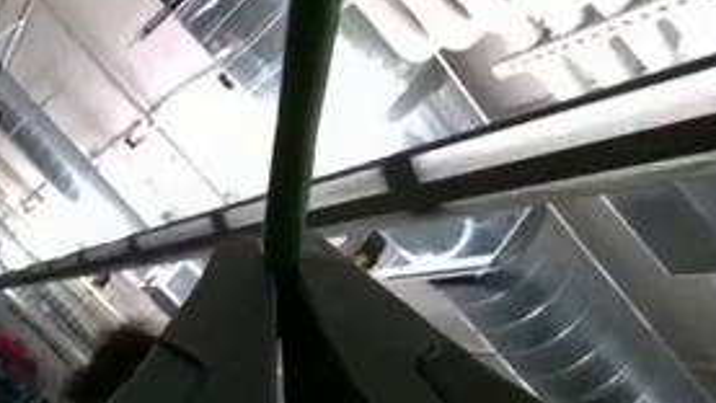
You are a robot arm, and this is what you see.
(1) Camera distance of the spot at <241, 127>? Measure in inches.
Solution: It's about 149.7 in away.
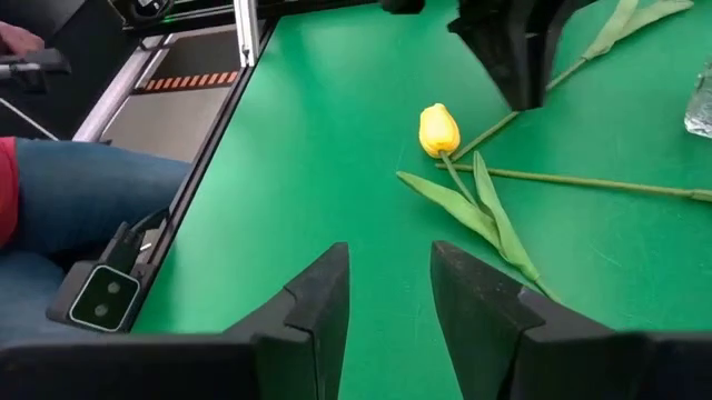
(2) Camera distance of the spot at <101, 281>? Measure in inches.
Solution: It's about 10.8 in away.
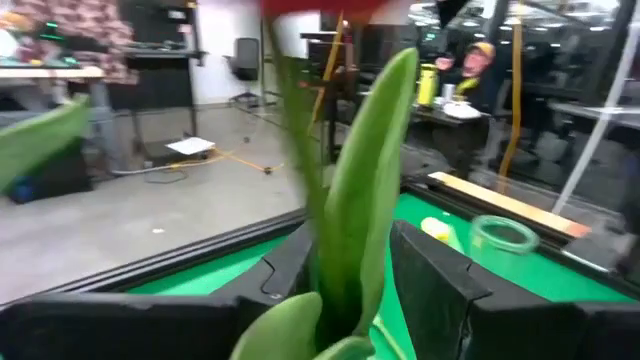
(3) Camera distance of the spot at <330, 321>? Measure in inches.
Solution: It's about 3.5 in away.
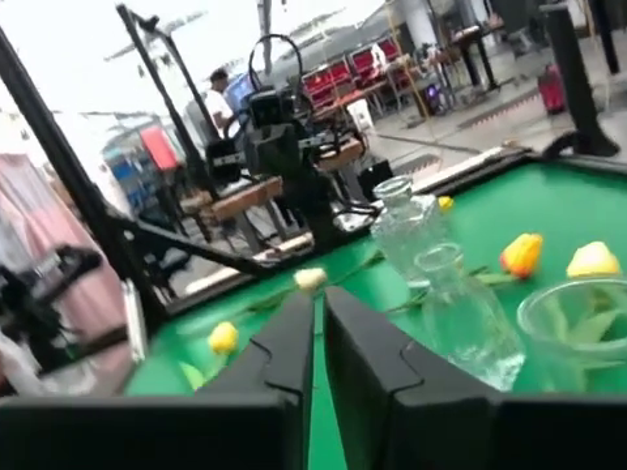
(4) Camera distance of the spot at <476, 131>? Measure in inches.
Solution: It's about 168.8 in away.
